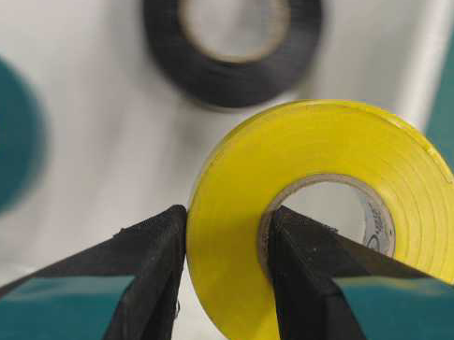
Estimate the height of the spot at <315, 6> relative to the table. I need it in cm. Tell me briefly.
It's 1.7cm up.

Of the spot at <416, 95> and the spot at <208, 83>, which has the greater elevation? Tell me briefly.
It's the spot at <416, 95>.

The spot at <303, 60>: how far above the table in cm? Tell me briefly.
It's 1.6cm up.

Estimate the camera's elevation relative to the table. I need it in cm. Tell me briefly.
The camera is at 23.7cm.

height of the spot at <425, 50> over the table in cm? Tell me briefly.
It's 4.2cm up.

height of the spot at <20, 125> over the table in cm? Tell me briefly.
It's 1.5cm up.

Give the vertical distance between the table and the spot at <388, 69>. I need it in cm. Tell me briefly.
It's 1.7cm up.

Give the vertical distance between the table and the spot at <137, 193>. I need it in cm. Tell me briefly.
Its height is 0.0cm.

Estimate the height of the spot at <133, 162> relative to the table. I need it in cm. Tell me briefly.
Its height is 0.0cm.

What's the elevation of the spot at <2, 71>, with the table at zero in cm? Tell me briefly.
It's 1.6cm up.

